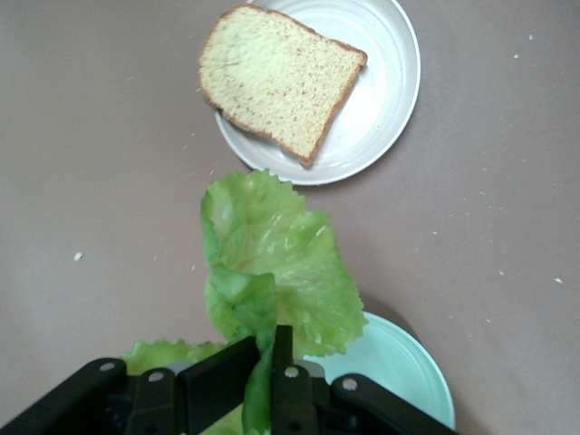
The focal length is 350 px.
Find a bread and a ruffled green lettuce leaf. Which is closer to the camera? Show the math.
Bread: pixel (275, 77), depth: about 33.0 cm
Ruffled green lettuce leaf: pixel (272, 253), depth: about 18.8 cm
Compare the depths: 18.8 < 33.0
Closer: ruffled green lettuce leaf
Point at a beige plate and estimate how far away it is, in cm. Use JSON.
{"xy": [389, 109], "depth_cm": 32.6}
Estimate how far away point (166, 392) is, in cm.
10.0
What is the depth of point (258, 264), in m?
0.184
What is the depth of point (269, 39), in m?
0.326
